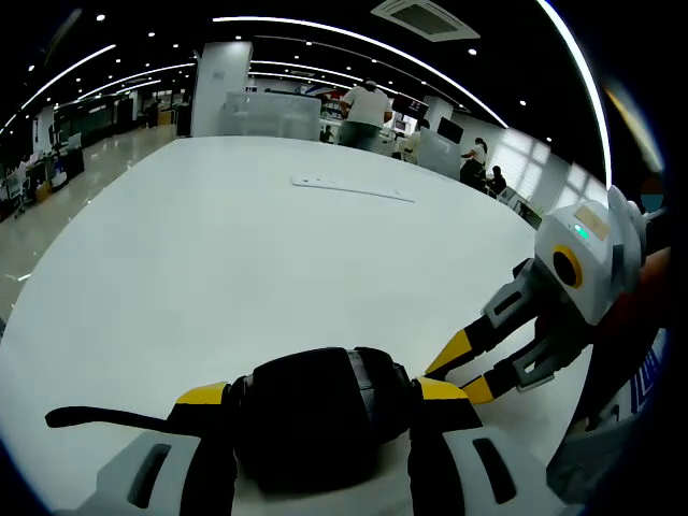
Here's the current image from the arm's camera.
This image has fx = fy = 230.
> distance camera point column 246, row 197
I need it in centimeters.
Approximately 33.3 centimeters.
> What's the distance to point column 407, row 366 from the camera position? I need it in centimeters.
Approximately 17.4 centimeters.
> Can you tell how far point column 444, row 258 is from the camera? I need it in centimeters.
Approximately 33.1 centimeters.
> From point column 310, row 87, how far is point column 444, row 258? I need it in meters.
Approximately 6.797 meters.
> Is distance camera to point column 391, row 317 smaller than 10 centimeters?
Nope.
